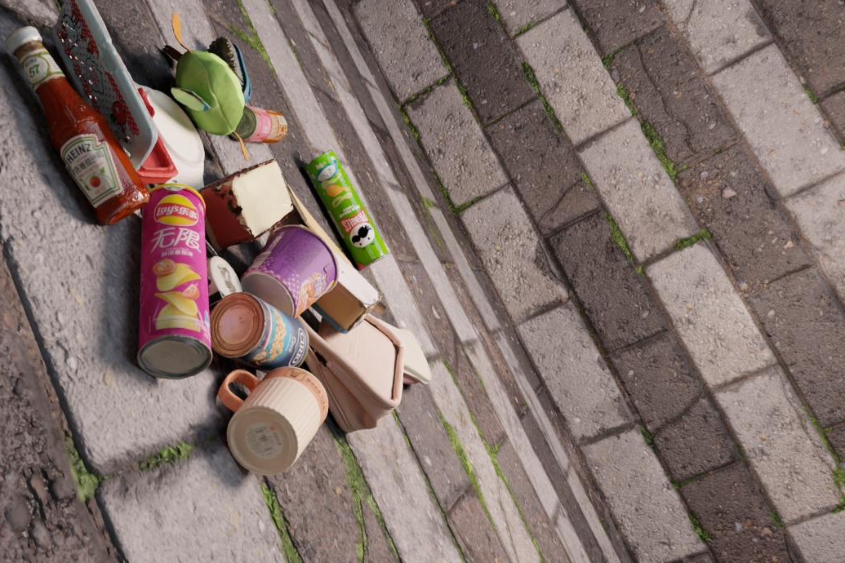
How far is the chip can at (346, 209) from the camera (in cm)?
146.0
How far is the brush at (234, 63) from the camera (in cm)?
127.1
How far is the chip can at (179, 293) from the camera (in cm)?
76.4
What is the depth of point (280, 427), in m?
0.760
